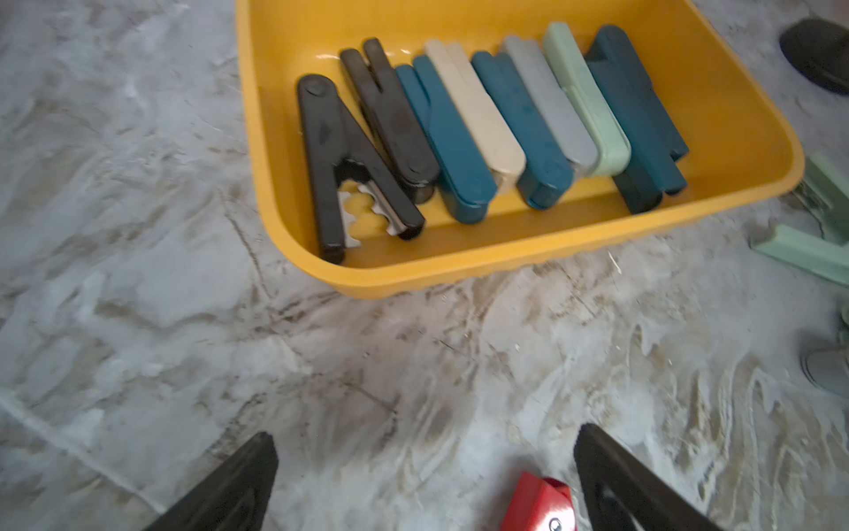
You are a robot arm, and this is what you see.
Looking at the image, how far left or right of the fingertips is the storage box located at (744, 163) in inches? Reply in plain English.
For the storage box located at (744, 163): 9.7 inches to the right.

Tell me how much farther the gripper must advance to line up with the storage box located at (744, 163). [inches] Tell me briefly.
Roughly 6.8 inches ahead of the tips.

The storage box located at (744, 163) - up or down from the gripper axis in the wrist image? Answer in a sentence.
Go up to aim at the storage box located at (744, 163).

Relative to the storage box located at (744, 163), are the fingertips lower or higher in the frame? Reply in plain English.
In the frame, the fingertips appear lower than the storage box located at (744, 163).

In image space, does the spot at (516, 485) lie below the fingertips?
Yes.

